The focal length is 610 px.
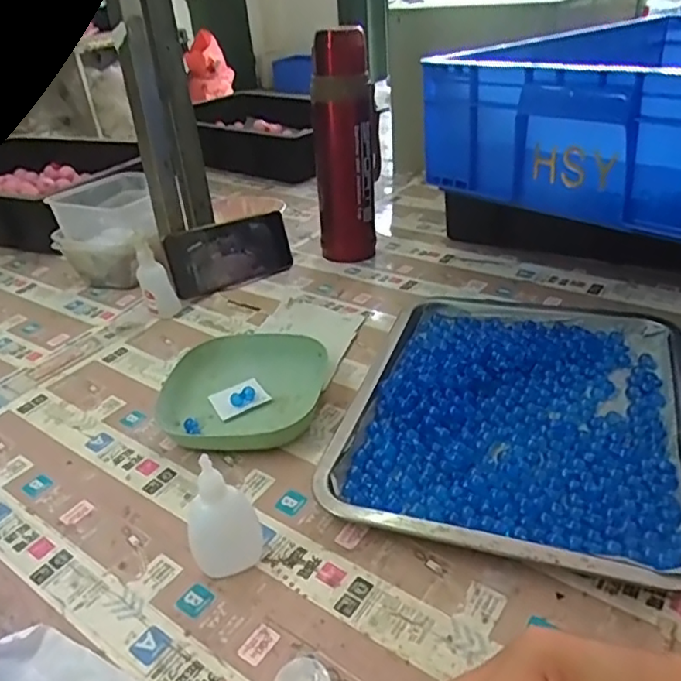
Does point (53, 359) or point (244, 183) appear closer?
point (53, 359)

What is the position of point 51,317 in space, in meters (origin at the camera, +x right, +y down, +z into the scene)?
(-0.346, -0.027, 0.731)

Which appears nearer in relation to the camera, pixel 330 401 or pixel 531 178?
pixel 330 401

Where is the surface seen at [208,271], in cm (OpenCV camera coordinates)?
(-15.8, -8.3, 73.2)

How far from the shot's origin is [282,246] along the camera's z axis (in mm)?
783

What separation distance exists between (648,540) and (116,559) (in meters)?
0.353

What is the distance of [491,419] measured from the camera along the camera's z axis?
0.493 metres

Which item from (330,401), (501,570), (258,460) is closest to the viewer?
(501,570)

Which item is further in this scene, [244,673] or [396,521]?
[396,521]

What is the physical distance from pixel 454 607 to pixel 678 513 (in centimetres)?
16.1

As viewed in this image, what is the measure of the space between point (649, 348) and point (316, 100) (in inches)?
18.20

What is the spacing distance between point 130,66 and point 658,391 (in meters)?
0.592

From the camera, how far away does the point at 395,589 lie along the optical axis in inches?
15.19

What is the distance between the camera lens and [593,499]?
413 mm

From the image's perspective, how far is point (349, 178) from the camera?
761mm

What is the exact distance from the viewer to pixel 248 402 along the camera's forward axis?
1.816ft

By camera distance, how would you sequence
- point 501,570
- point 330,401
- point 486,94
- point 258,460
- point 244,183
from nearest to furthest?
point 501,570, point 258,460, point 330,401, point 486,94, point 244,183

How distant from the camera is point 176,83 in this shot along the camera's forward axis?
65.9cm

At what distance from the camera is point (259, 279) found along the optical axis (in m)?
0.769

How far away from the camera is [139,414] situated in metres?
0.560

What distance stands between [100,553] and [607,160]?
551mm

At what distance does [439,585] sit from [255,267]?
1.582ft

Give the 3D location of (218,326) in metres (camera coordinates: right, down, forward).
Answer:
(-0.134, -0.015, 0.673)
